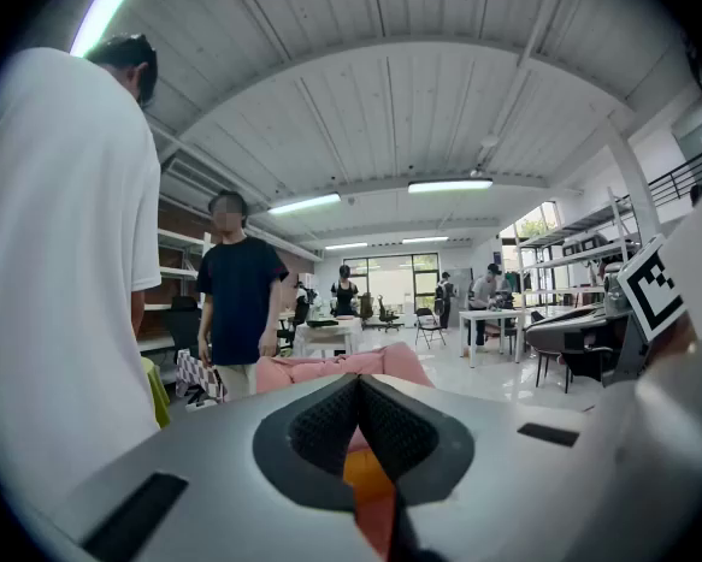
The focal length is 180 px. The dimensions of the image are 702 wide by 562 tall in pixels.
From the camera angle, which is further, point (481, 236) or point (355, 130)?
point (481, 236)

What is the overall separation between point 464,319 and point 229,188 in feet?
13.69

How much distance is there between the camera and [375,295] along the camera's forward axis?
17.063 feet

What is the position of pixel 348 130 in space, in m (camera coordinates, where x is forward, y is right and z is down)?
(1.687, -0.036, -1.661)

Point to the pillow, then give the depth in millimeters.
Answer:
(391,362), 710 millimeters

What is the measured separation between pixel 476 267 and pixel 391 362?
550.4 cm

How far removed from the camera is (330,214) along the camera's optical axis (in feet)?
12.65

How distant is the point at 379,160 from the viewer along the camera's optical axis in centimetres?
220.2

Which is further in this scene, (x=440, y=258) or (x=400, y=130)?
(x=440, y=258)

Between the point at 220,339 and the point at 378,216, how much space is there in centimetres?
392.3

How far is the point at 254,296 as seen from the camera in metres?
0.84

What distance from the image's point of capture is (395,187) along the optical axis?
8.333ft

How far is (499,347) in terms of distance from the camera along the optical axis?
2723 mm

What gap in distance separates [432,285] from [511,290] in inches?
116.78

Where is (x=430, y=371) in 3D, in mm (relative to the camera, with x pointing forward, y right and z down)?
(2290, 1120, 1280)

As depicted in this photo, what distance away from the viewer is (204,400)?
46.06 inches

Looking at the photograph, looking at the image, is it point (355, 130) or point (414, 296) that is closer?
point (355, 130)

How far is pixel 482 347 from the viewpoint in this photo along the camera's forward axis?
9.513 ft
